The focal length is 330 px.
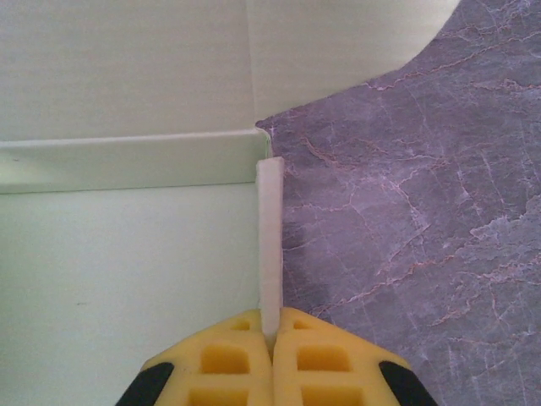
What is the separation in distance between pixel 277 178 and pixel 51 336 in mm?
115

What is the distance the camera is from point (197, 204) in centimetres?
13.4

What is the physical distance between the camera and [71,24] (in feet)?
0.512

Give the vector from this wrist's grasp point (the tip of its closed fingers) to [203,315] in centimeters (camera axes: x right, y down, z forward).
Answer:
(-2.7, 0.8, 3.2)

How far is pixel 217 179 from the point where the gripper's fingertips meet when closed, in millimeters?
65

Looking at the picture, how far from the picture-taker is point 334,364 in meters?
0.073

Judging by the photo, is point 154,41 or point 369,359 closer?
point 369,359

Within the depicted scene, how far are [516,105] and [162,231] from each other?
0.184 m

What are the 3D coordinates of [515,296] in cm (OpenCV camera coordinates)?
(11.5, 4.6, 15.6)

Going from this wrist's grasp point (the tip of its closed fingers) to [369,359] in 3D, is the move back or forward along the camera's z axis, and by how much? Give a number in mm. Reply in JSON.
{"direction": "back", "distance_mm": 28}

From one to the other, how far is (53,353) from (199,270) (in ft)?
0.212

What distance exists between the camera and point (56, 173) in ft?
0.425

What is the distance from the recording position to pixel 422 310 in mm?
155

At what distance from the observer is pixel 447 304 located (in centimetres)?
15.5

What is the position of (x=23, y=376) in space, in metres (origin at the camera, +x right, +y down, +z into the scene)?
(-0.099, 0.070, 0.130)

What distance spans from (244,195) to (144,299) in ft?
0.182

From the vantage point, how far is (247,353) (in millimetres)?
70

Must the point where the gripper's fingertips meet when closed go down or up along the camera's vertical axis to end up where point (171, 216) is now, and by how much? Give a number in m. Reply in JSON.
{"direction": "up", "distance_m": 0.029}

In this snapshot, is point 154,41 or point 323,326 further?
point 154,41

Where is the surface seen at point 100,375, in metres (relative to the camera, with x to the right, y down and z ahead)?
(-0.066, 0.066, 0.124)

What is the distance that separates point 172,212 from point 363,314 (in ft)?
0.324

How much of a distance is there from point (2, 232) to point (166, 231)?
0.069 m

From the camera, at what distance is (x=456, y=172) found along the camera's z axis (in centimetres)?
16.4

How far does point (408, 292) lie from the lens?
15.6 cm

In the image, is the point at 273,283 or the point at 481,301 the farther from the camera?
the point at 481,301
